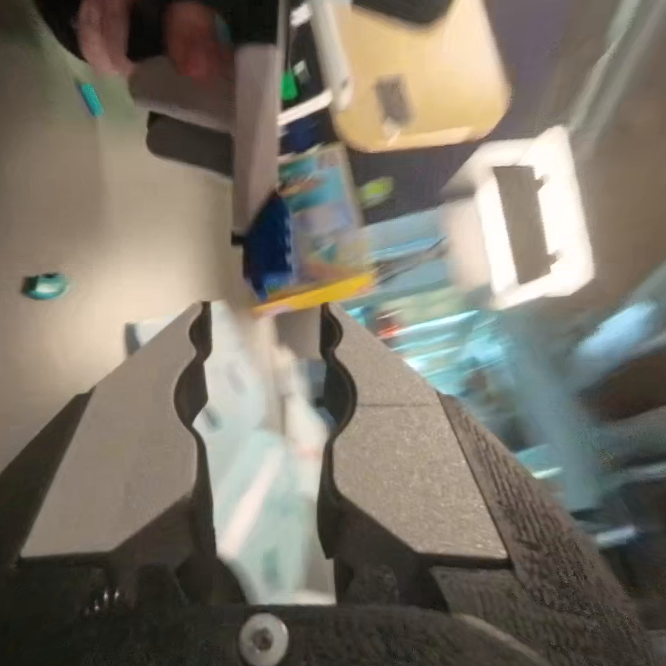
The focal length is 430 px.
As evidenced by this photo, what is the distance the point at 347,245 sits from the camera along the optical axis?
502 mm

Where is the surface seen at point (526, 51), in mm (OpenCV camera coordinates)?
(693, -1057, 1784)

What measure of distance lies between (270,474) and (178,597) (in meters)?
0.297

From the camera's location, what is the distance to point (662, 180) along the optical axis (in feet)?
11.508

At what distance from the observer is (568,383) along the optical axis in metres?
4.821

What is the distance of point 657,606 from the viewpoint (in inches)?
174.92

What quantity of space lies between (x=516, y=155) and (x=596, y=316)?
4.397m

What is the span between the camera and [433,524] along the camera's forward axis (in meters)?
0.069

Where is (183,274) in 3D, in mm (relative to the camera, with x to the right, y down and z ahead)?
(-115, -43, 306)

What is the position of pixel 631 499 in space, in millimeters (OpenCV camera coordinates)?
(2653, 1551, 4399)

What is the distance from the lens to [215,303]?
1.189 feet

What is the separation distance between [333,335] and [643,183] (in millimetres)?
4365

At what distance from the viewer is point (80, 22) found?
172 mm

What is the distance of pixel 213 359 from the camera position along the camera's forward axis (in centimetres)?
30.4

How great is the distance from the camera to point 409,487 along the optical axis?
2.96 inches

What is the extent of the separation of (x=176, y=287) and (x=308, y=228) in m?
0.254
